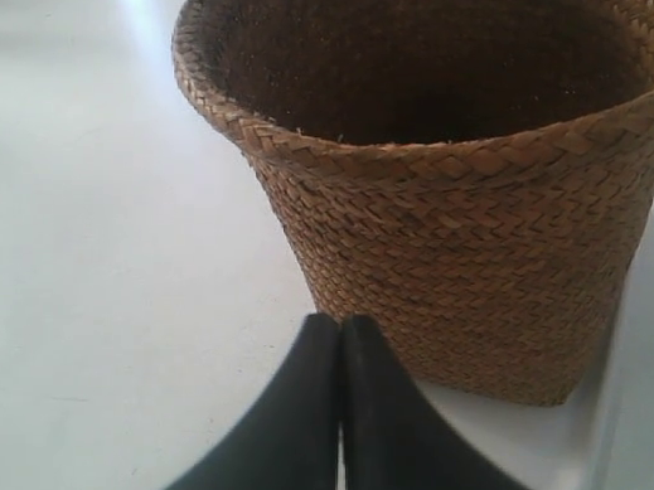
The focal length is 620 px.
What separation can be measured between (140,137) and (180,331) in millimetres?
263

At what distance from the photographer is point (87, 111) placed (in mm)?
688

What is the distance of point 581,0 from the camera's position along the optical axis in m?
0.356

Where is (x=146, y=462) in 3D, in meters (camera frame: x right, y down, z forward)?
(-0.110, 0.133, 0.397)

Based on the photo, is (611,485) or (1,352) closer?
(611,485)

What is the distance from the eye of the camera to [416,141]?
0.491 metres

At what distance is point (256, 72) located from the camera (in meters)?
0.350

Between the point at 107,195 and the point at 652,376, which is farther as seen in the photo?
the point at 107,195

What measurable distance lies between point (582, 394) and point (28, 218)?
18.98 inches

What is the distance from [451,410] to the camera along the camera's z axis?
1.274 feet

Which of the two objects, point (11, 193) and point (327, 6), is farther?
point (11, 193)

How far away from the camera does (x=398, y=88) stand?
457 millimetres

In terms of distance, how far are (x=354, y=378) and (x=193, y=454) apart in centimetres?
33.5

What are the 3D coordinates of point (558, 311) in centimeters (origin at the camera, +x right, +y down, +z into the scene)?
(10.9, 3.1, 29.5)

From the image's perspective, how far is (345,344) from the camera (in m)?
0.101

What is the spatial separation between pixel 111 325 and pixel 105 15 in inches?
22.04

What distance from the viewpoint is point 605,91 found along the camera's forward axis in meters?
0.373

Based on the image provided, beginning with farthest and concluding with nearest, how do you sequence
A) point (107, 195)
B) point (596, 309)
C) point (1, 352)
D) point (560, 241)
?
point (107, 195) > point (1, 352) > point (596, 309) > point (560, 241)

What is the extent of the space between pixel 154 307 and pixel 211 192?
0.425 ft

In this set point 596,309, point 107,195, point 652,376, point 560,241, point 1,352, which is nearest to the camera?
point 560,241

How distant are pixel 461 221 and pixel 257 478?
0.593 ft

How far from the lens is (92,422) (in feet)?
1.383

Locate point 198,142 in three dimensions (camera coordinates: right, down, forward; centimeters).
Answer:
(-12.9, -10.2, 61.7)
